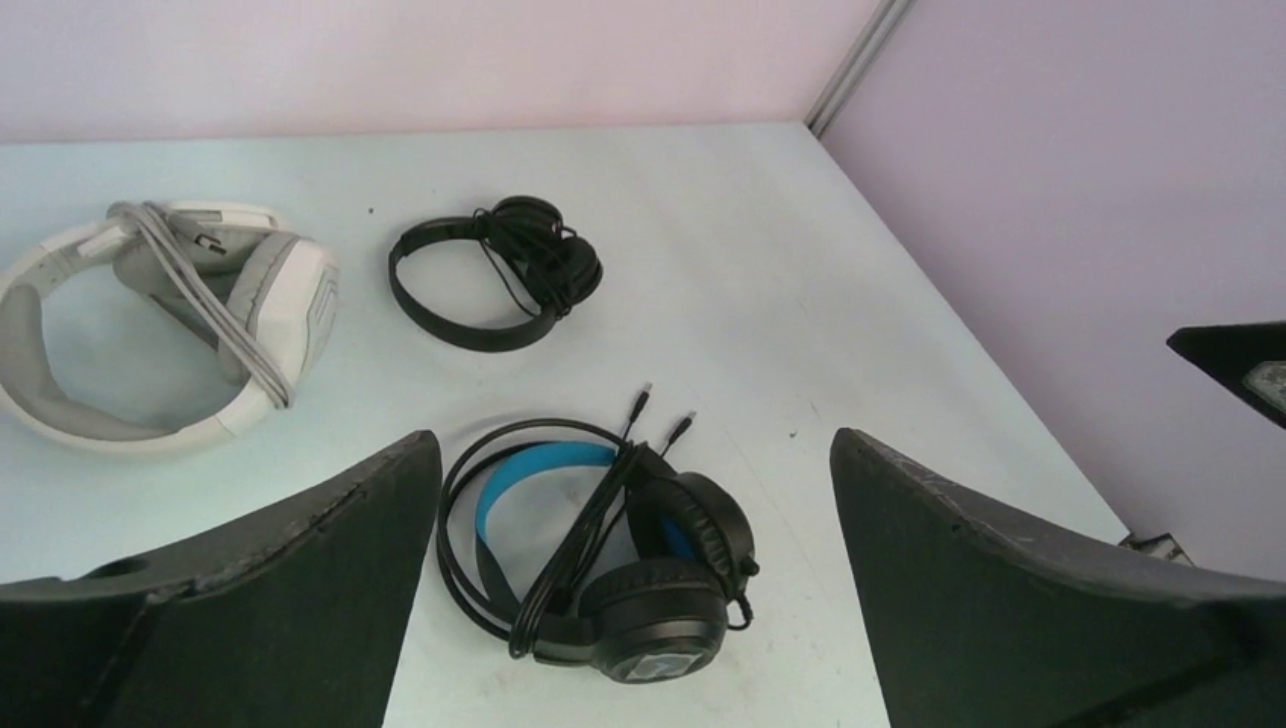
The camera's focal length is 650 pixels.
> Pick the farther one: the slim black headphones at (x=520, y=231) or the earcup at (x=658, y=575).
the slim black headphones
> The white headphones at (x=238, y=276) — depth?
~43.3 cm
> I'd like to know the width of the slim black headphones at (x=520, y=231).
~17.6 cm
